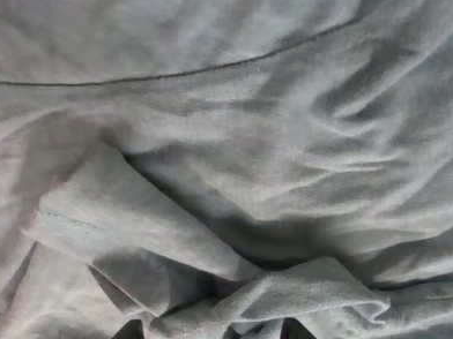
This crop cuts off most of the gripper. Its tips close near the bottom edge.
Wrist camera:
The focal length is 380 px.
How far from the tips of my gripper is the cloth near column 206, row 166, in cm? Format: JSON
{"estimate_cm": 6.0}

